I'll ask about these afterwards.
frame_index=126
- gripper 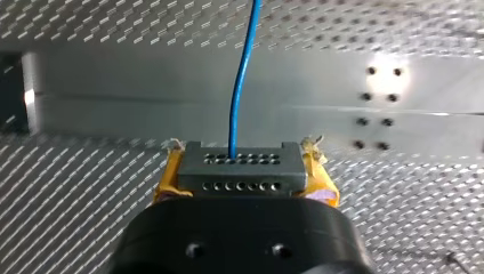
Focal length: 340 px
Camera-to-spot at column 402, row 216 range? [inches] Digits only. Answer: 19.1
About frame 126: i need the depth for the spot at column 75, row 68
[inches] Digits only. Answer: 16.6
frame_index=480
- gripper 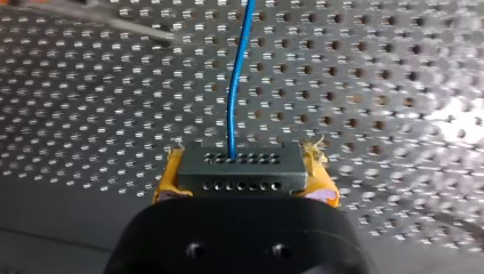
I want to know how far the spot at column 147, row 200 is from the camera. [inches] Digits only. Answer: 13.4
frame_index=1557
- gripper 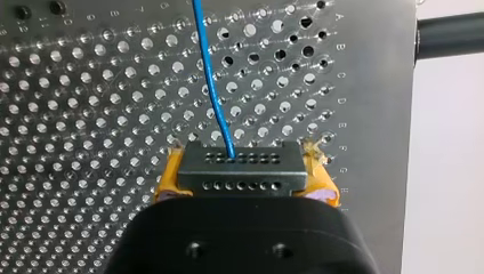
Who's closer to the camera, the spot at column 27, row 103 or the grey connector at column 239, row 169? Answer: grey connector at column 239, row 169
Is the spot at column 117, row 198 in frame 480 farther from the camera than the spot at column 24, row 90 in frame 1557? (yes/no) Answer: yes
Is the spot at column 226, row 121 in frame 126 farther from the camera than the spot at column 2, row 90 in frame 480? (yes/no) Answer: yes
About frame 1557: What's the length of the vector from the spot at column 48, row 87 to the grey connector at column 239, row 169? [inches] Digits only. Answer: 9.9
